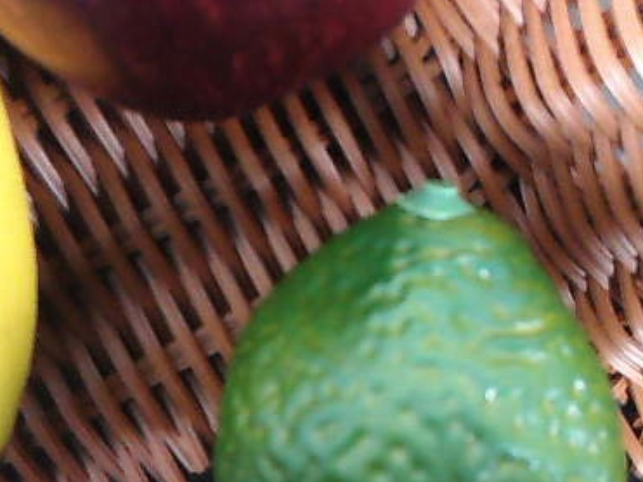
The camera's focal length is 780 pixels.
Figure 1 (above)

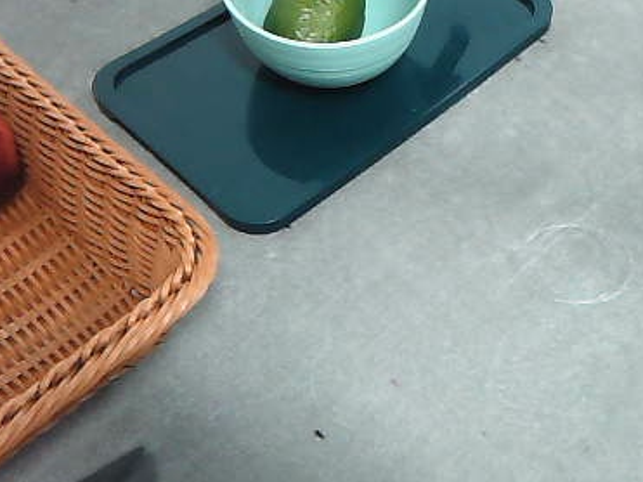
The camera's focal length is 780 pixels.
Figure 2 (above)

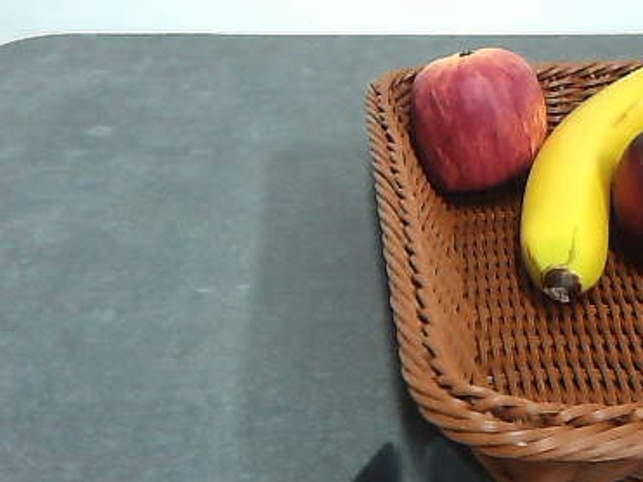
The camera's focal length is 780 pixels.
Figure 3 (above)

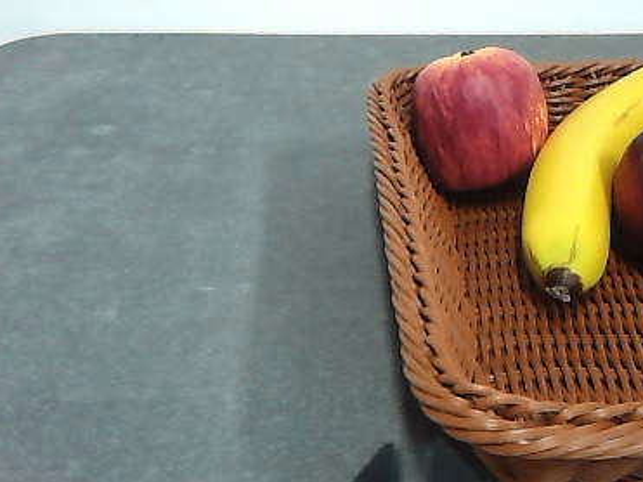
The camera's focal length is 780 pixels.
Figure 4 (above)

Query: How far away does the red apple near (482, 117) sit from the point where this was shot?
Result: 37.8 cm.
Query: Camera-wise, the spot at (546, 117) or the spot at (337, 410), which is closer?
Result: The spot at (337, 410).
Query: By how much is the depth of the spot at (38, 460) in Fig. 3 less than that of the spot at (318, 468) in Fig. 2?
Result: 6.6 cm.
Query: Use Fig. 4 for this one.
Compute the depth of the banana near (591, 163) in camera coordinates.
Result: 35.9 cm.
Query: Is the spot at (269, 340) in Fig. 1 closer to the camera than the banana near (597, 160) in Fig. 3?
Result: Yep.
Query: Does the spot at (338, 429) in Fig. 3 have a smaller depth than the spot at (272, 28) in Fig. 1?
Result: Nope.
